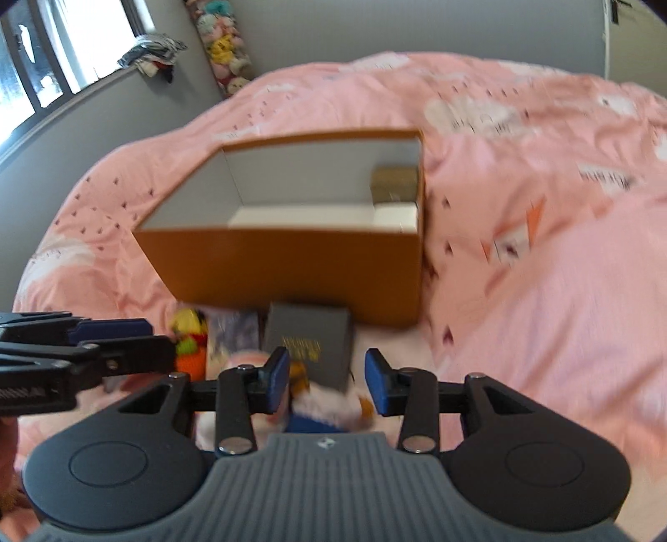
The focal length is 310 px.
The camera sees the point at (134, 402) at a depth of 2.6 inches.
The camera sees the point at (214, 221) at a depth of 17.3 inches.
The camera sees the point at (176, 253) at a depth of 11.6 inches.
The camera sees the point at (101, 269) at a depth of 15.1 inches.
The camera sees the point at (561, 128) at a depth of 17.1 inches.
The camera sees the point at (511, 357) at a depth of 7.4 inches.
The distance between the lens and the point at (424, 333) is 10.6 inches.
